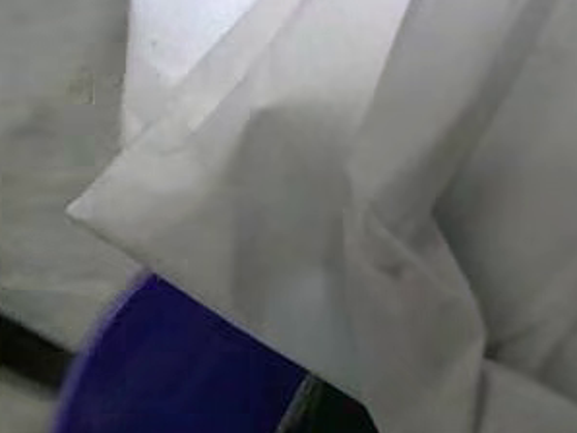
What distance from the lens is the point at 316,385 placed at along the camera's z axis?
0.225 feet

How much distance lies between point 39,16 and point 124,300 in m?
0.59

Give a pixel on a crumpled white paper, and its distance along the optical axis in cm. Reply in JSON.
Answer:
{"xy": [531, 161], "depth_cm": 6.5}

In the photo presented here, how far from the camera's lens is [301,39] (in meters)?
0.07

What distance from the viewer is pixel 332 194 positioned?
67 mm

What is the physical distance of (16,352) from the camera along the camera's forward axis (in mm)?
627

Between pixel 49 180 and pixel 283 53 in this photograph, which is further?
pixel 49 180

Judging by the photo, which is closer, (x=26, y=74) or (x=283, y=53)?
(x=283, y=53)

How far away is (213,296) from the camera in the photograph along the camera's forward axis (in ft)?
0.24

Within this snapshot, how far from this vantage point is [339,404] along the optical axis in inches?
2.47

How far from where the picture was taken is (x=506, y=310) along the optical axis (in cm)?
6.4

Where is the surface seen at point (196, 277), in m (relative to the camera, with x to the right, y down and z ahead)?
(-0.008, 0.006, 0.073)

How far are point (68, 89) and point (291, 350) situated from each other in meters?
0.84

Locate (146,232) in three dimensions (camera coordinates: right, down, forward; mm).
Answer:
(-13, 2, 75)

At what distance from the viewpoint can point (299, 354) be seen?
0.07 m
